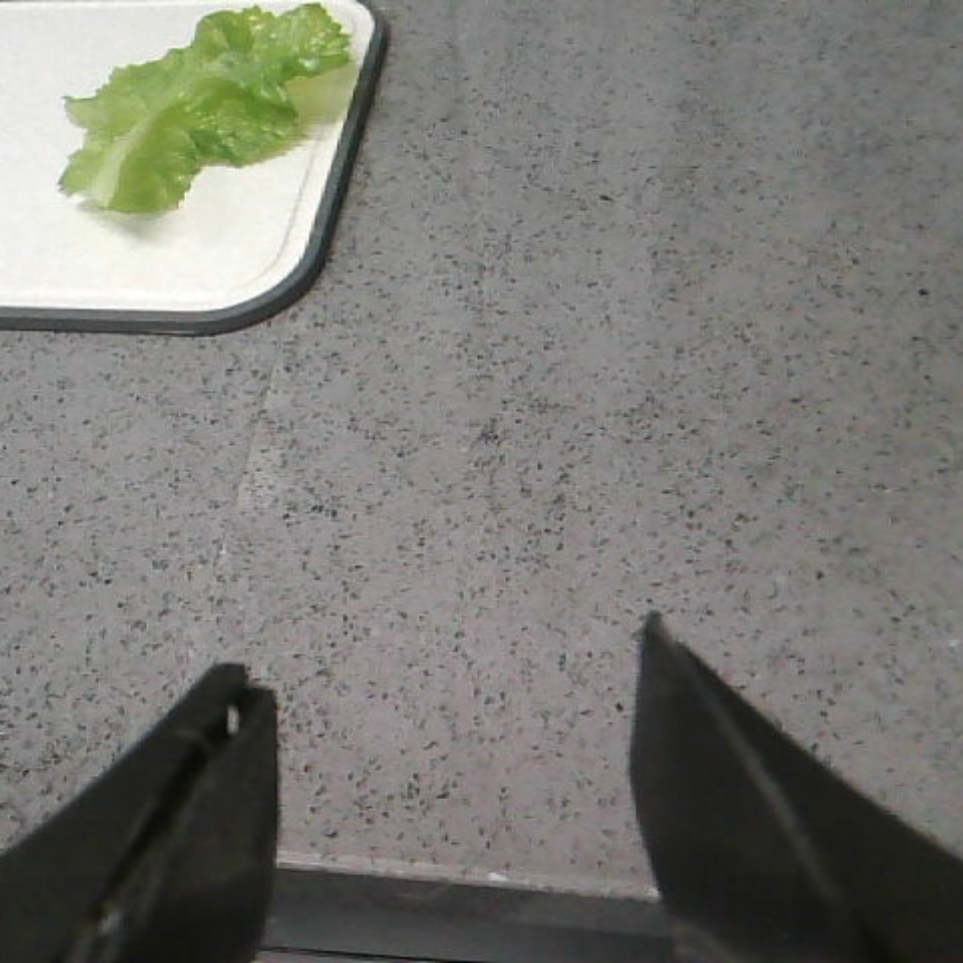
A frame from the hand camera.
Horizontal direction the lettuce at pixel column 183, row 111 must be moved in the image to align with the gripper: right.
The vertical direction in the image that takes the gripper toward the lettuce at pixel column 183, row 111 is up.
